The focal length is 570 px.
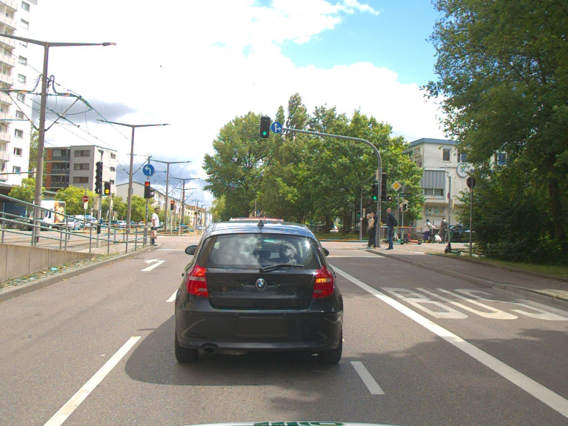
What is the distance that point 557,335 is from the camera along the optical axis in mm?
7714

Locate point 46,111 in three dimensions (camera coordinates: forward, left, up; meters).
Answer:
(28.19, 11.80, 4.83)

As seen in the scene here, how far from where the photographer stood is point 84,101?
94.8ft

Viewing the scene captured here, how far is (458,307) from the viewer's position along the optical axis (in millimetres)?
9955

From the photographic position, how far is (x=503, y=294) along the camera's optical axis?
12079 mm

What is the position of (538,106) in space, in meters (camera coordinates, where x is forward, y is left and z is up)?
(14.56, -6.40, 2.55)

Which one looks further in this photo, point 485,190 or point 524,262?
point 485,190

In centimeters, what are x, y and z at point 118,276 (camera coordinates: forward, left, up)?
(1392, 404, -147)

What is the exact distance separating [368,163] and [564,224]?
115 ft

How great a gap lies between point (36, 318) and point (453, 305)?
6884 mm

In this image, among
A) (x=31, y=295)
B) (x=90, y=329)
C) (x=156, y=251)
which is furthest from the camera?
(x=156, y=251)

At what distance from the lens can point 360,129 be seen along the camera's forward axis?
193ft

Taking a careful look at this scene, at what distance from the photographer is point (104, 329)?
7379 mm

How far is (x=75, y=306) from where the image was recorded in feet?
30.3

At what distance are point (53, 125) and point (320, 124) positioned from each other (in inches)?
1849

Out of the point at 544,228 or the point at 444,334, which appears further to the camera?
the point at 544,228

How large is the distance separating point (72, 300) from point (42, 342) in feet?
10.1

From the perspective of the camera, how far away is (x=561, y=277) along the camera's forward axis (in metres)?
14.2

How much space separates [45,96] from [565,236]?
2401cm

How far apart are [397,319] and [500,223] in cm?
1385

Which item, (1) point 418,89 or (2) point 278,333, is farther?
(1) point 418,89

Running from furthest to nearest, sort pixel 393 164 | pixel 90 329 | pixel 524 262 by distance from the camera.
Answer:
pixel 393 164 → pixel 524 262 → pixel 90 329

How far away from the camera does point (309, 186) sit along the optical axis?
63534mm
